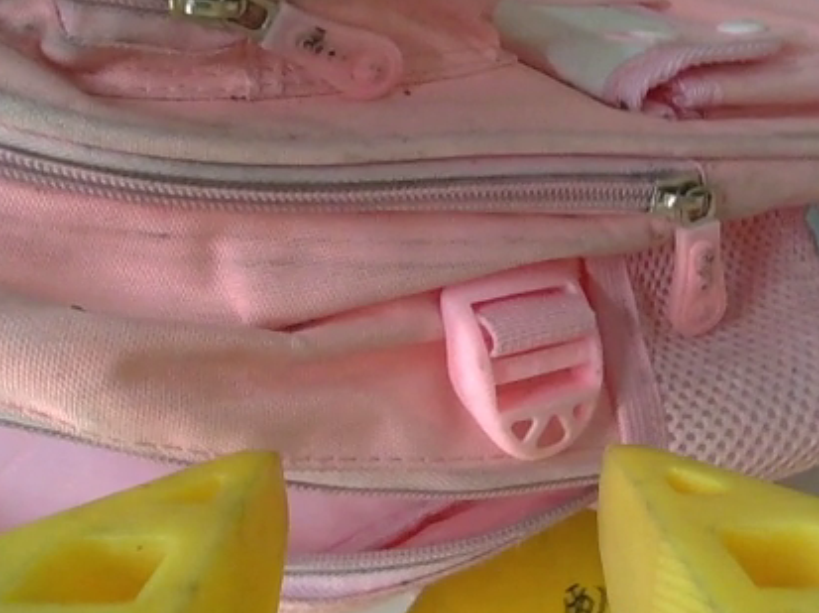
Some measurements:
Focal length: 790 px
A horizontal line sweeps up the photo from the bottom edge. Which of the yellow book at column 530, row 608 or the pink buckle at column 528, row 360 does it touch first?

the yellow book

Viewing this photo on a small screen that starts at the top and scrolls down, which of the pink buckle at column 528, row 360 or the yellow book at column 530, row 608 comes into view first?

the pink buckle

